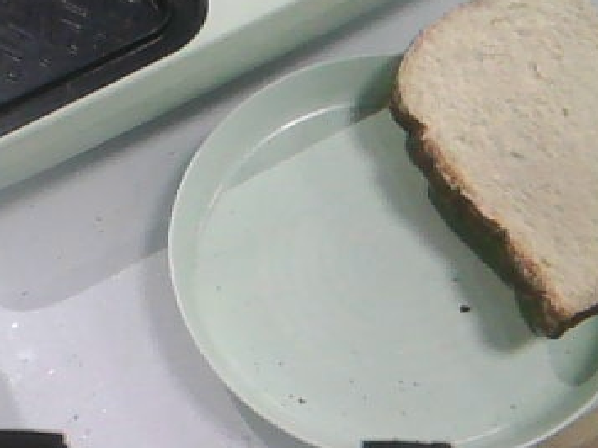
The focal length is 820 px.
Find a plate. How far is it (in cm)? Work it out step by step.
Pixel: (349, 272)
Opposite edges: (213, 133), (546, 435)
Apparent size = √((546 - 213)² + (435 - 133)²) = 450 px
Real size ≈ 17.8 cm
Distance = focal length · real size / apparent size = 820 · 17.8 / 450 = 32.4 cm
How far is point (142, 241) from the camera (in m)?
0.36
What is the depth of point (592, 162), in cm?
32.0
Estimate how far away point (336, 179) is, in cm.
35.9
